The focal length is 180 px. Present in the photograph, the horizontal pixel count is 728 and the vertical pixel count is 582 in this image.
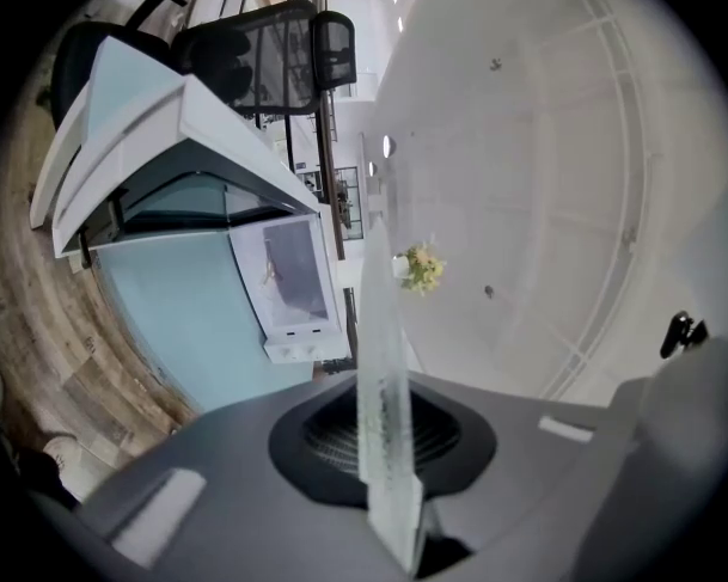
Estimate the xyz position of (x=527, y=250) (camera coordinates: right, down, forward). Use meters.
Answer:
(2.355, -0.571, 1.987)

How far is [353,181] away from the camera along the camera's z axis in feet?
20.999

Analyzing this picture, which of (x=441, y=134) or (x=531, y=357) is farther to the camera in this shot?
(x=441, y=134)

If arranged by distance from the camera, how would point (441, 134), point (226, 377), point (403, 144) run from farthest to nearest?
point (403, 144) > point (441, 134) > point (226, 377)

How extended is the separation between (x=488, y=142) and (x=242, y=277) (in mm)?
3656

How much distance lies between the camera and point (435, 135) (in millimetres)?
2974

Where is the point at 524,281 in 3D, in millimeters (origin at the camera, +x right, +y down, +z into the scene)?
(2411, -125, 2147)

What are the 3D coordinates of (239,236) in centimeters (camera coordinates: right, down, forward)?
(-30.1, -13.0, 37.6)

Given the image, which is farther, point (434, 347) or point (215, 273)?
point (434, 347)

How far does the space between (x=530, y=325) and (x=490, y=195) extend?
87.53 inches

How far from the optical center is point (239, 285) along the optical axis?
42.4cm

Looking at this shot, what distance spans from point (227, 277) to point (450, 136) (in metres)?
4.303

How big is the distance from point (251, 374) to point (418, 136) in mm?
5292

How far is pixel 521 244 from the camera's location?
206.4 cm

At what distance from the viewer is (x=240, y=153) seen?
0.259 ft

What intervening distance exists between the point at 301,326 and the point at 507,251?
10.456ft

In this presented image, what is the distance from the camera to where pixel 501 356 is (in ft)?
9.089

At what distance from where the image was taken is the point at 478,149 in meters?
2.233

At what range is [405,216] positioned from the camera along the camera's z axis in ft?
18.013

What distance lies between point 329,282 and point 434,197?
14.800 ft

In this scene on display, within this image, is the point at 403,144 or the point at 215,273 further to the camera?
the point at 403,144

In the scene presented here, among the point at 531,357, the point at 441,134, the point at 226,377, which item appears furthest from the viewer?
the point at 441,134

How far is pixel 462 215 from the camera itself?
3249mm
